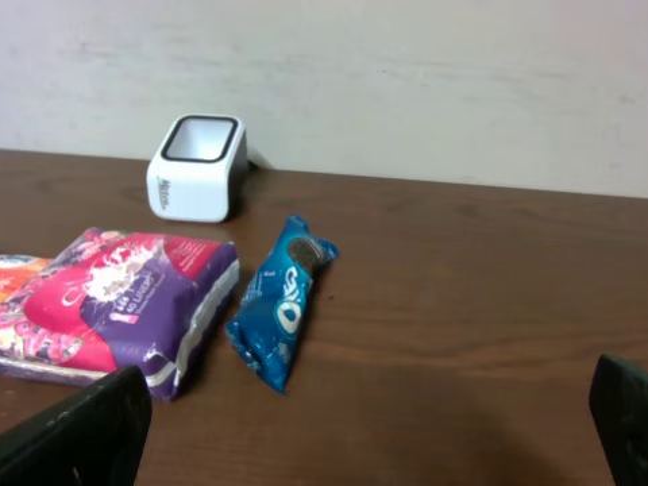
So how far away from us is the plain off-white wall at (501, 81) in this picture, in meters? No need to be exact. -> 0.51 meters.
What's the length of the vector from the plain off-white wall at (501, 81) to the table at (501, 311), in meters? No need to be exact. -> 0.30 meters.
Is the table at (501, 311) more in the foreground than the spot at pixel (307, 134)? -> Yes.
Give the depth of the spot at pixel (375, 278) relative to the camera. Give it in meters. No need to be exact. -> 0.41 meters.
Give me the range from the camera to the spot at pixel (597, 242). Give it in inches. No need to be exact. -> 18 inches.
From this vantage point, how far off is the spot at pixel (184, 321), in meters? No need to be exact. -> 0.30 meters.
